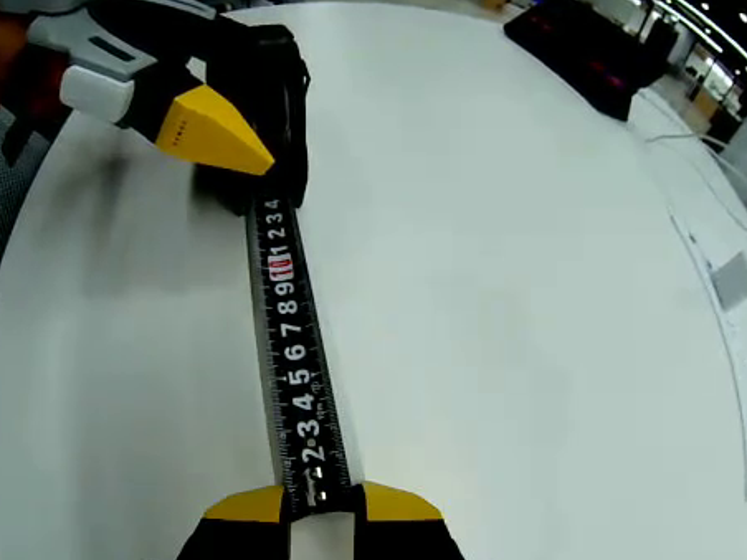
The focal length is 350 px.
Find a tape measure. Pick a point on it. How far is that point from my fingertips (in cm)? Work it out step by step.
Where the fingertips would meet: at (334, 471), depth ≈ 12.5 cm
Tape measure: at (294, 374), depth ≈ 12.3 cm
Forward = object depth − fingertip depth = 12.3 − 12.5 = -0.2 cm
Right of the fingertips ≈ -1.4 cm
Down from the fingertips ≈ -4.0 cm
Total distance = √(forward² + right² + down²) = √((-0.2)² + (-1.4)² + (-4.0)²) = 4.2 cm
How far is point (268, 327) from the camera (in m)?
0.13
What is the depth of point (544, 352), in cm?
14.5
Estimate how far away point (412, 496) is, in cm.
9.1
